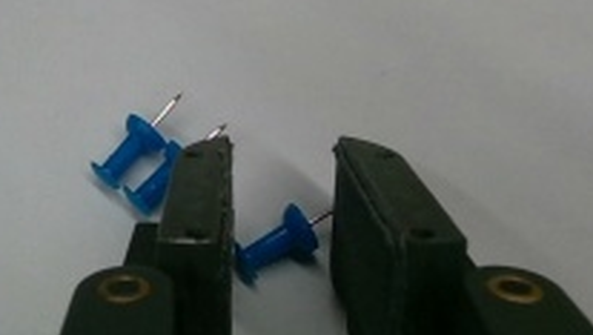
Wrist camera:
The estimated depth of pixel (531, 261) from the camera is 11.5 cm.
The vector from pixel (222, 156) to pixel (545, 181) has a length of 6.6 cm.
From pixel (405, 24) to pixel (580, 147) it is 4.3 cm.
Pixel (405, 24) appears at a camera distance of 13.8 cm.
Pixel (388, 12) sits 13.9 cm from the camera.
